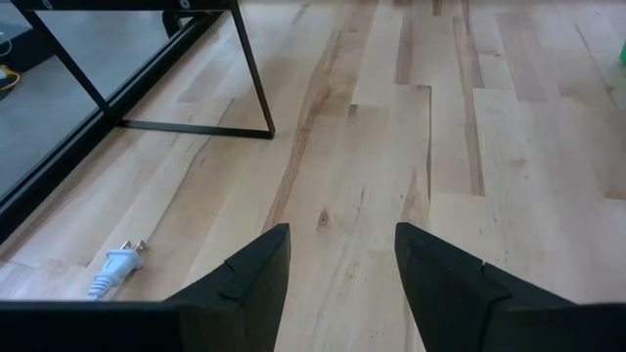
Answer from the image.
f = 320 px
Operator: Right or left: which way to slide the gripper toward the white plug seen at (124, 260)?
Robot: left
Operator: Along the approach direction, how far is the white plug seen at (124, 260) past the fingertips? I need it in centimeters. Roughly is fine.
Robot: approx. 10 cm
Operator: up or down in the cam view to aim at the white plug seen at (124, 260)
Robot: down
